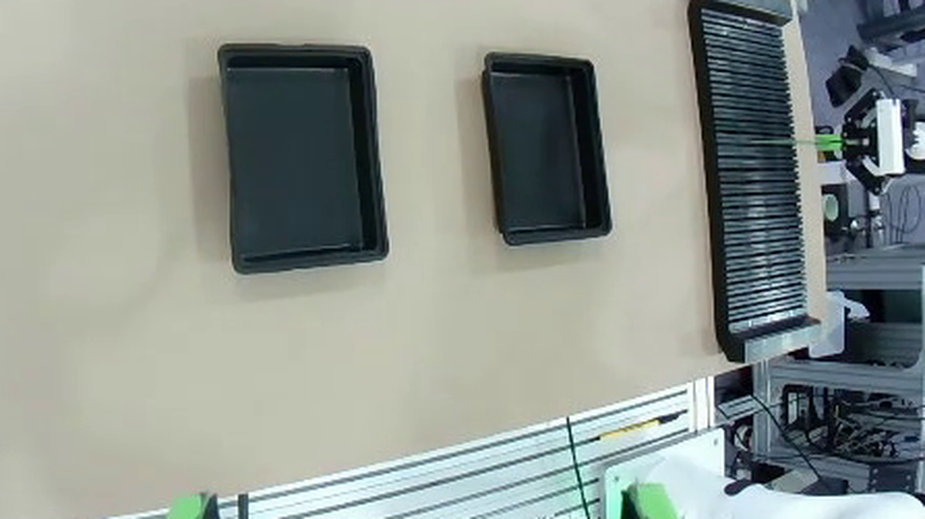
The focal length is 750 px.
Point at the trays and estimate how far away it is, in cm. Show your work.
Position in the image: (301, 156)
Endpoints: (229, 160), (378, 147)
Size in pixels = sqrt((378 - 229)**2 + (160 - 147)**2) = 150 px
Actual size ~ 13.0 cm
Distance = focal length * actual size / size in pixels = 750 * 13.0 / 150 = 65.0 cm
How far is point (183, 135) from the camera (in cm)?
59.6
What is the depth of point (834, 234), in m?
2.370
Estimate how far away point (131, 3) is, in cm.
56.9
